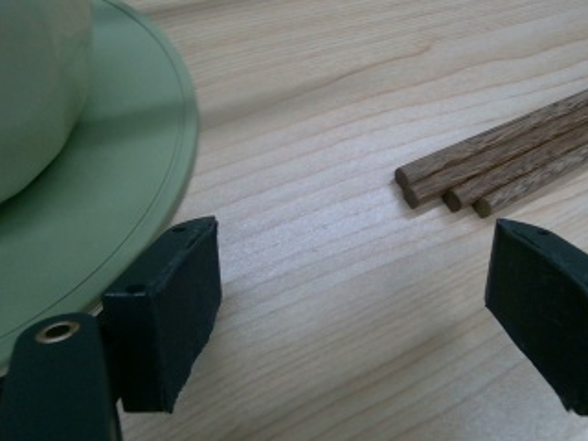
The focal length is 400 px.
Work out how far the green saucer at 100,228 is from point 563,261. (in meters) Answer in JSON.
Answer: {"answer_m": 0.111}
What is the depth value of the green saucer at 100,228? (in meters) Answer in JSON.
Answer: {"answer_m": 0.112}
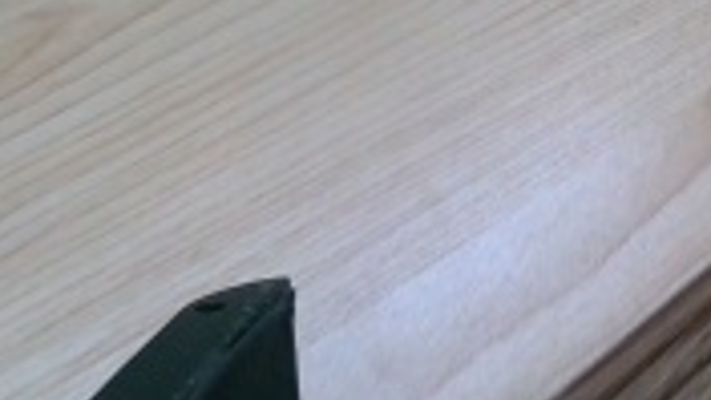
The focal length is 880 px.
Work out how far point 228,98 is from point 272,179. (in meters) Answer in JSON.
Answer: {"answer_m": 0.022}
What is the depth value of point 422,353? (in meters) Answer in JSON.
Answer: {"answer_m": 0.148}
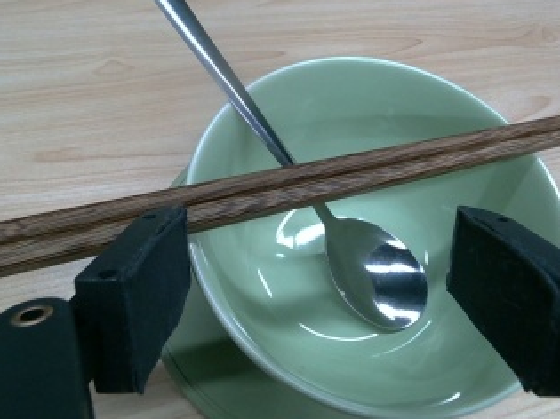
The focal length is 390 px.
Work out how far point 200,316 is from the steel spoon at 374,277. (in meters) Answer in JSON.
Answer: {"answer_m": 0.072}
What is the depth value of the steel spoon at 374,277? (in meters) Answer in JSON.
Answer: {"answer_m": 0.143}
